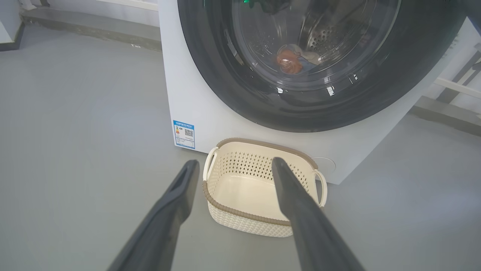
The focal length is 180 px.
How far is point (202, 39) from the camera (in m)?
0.336
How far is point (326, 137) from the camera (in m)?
0.466
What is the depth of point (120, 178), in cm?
49.7
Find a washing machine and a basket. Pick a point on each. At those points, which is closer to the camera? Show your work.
Washing machine: pixel (319, 49), depth ≈ 37.1 cm
Basket: pixel (238, 183), depth ≈ 55.5 cm
Compare the depths: 37.1 < 55.5
Closer: washing machine
